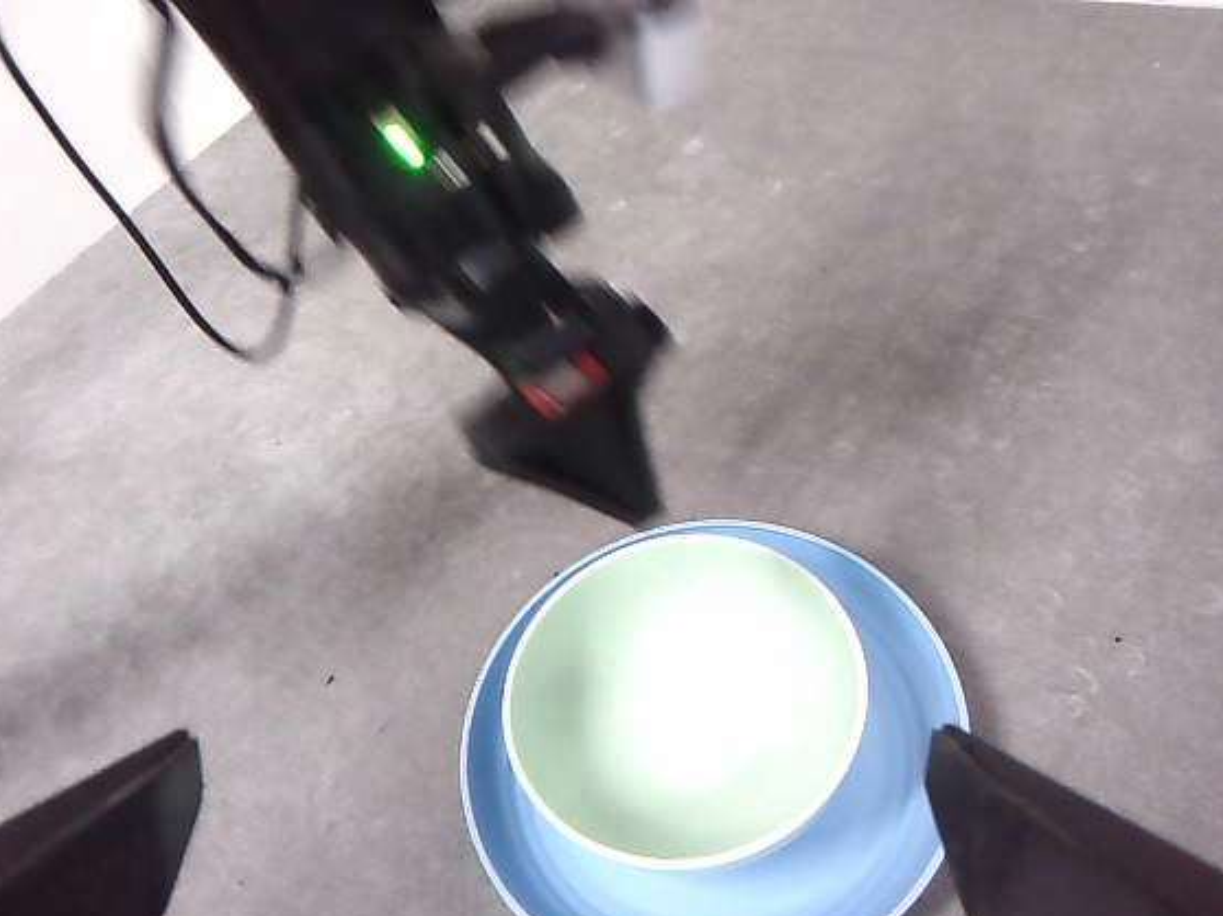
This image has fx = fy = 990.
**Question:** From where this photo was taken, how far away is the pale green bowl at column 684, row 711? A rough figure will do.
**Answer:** Estimated at 42 centimeters.

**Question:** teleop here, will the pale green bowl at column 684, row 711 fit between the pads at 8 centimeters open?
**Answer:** no

